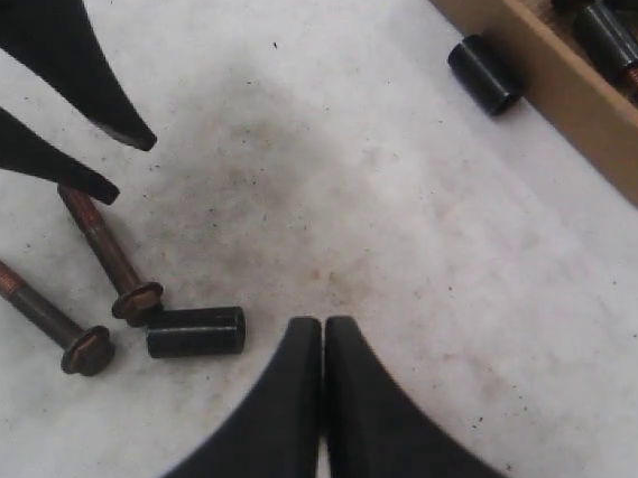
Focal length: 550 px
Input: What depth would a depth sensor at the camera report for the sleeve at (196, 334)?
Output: About 20.9 cm.
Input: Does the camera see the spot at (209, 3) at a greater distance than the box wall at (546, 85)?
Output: Yes.
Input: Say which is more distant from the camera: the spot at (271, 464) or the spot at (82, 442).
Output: The spot at (82, 442).
